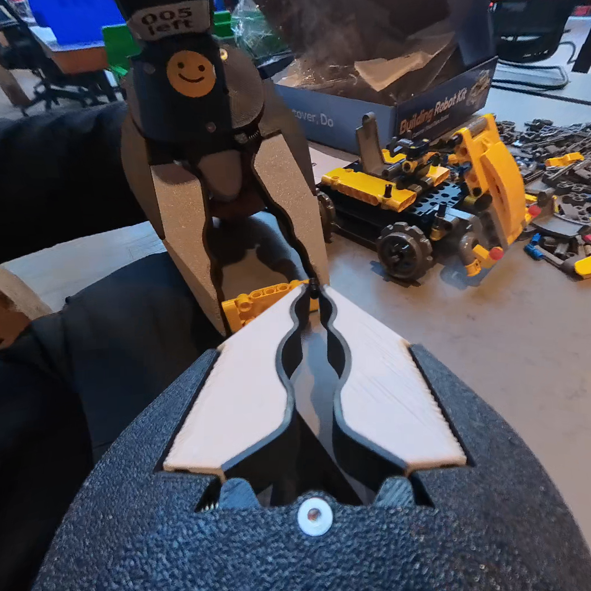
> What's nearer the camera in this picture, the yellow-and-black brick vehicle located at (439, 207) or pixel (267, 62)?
the yellow-and-black brick vehicle located at (439, 207)
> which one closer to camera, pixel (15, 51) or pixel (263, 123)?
pixel (263, 123)
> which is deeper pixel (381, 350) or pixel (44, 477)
pixel (44, 477)
